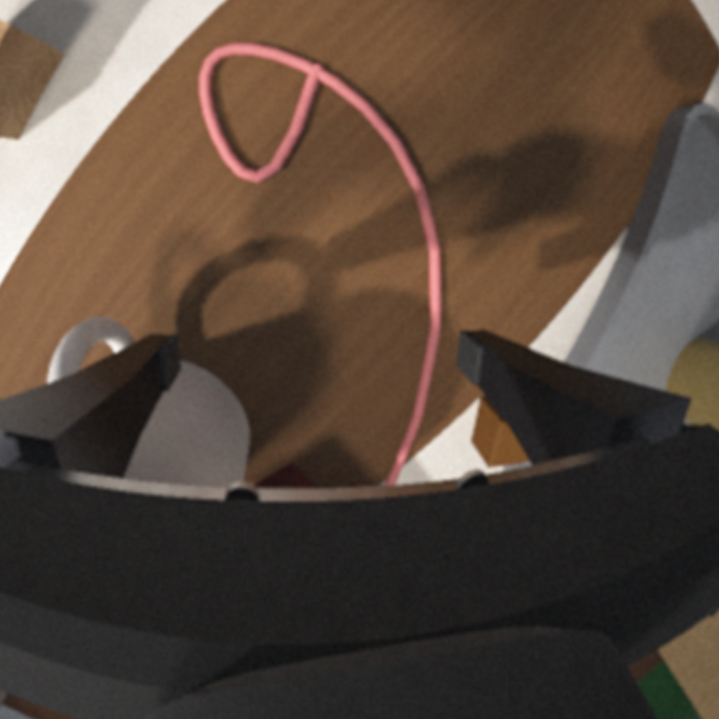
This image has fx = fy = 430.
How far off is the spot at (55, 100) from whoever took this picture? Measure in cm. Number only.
13.8
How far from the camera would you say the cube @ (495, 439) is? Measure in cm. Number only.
21.3
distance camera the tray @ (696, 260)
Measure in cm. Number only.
22.6
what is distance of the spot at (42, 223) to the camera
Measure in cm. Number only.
15.9
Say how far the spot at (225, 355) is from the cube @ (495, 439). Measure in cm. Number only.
14.2
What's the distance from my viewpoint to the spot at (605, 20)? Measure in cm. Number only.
16.1
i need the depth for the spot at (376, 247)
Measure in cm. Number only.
19.0
